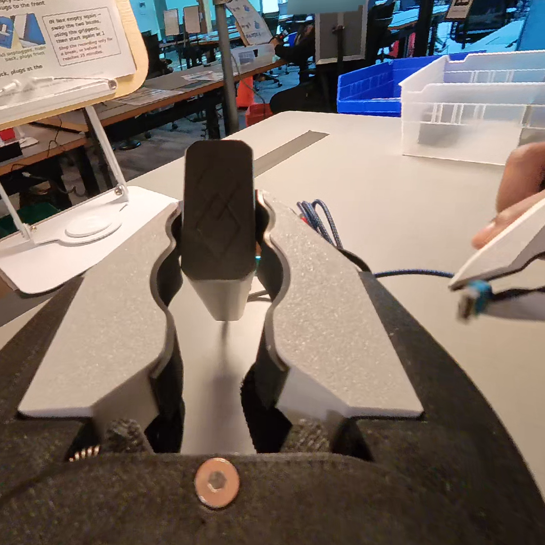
the white table seen at (392, 189) depth (from camera) - 18.8 inches.
the wooden stand seen at (123, 9) camera range - 16.3 inches.
depth reading for the blue bin seen at (369, 86) - 35.6 inches.
lens-to-black USB hub seen at (218, 217) distance - 4.6 inches.
